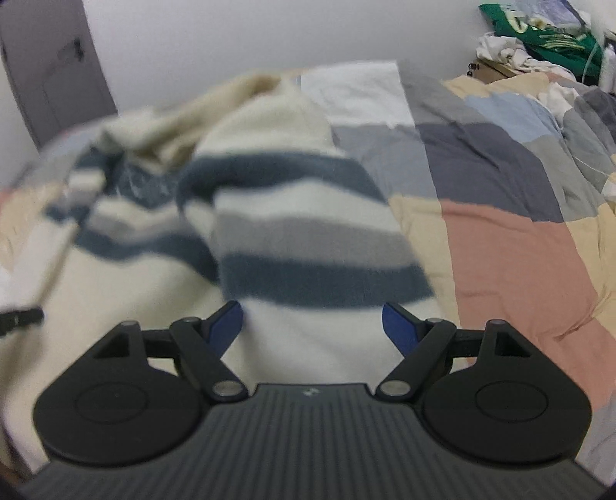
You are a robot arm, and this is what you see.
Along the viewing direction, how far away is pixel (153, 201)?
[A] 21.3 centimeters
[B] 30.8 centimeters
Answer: B
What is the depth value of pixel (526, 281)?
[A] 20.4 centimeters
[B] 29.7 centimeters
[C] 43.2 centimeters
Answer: A
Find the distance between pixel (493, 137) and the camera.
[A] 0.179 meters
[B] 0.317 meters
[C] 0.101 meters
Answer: B
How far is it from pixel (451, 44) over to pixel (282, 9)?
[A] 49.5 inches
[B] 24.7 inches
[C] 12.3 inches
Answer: B
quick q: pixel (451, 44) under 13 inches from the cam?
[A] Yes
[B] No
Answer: B
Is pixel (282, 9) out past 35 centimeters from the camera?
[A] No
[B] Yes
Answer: B
